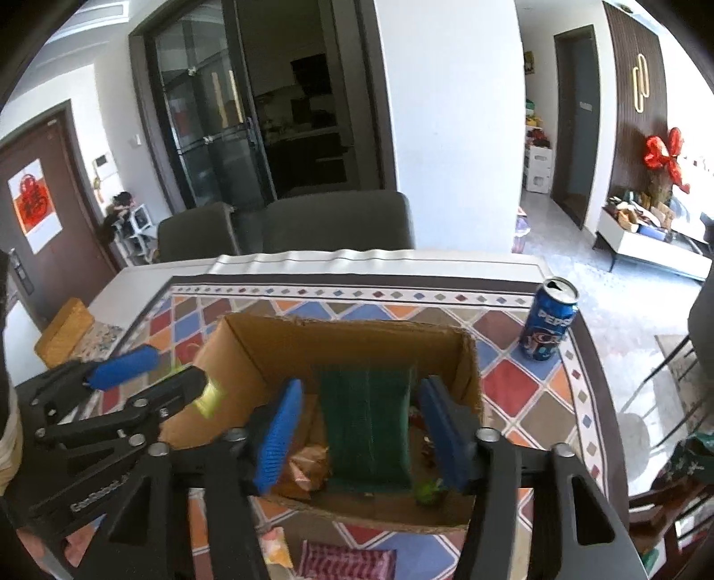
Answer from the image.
Has the spot at pixel 424,300 got more than 0.6 m of space between it and the camera? Answer yes or no.
no

Has the spot at pixel 450,536 got more than 0.5 m of space between it and the camera? Answer yes or no.
no

Has the spot at pixel 473,290 got more than 1 m of space between it and the camera? Answer yes or no.
no

Has the spot at pixel 306,123 got more than 1 m of space between it and the camera? Answer yes or no.
yes

Has the spot at pixel 496,121 got more than 0.65 m of space between it and the camera? Answer yes or no.
yes

Has the spot at pixel 195,296 got more than 1.3 m of space between it and the camera? Answer yes or no.
no

How far off is the spot at pixel 554,174 from whoever took this picture? Report lengths in metres.
2.294 m

Between the spot at pixel 195,296 and the spot at pixel 554,174, how far is it? Report lengths in metres.
3.469 m

